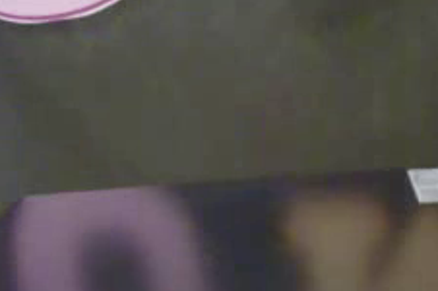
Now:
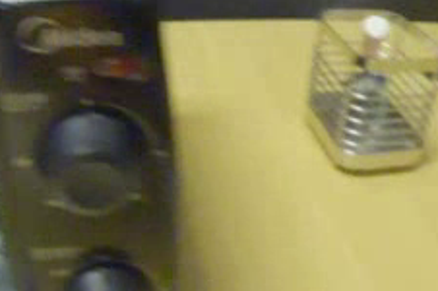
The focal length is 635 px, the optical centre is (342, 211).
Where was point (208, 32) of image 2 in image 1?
out of view
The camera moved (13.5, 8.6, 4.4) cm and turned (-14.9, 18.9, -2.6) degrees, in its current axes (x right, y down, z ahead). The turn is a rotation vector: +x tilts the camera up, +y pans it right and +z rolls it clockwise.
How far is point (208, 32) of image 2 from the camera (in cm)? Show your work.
Same point in image 1: out of view, so can't triangulate
Estimated depth ≈ 66.5 cm
